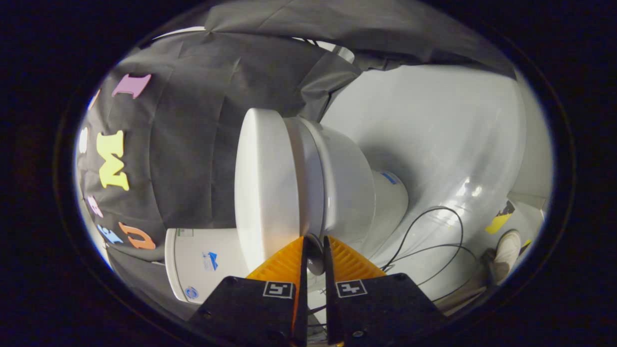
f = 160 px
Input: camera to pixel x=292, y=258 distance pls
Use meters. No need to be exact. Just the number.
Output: 0.10
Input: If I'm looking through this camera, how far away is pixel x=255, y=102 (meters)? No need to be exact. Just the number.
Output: 0.80
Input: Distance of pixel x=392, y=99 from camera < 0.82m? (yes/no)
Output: Yes.
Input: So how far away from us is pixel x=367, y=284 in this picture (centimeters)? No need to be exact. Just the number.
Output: 6
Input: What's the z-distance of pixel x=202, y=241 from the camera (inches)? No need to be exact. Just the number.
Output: 17
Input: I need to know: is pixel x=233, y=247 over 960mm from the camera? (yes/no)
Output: No.
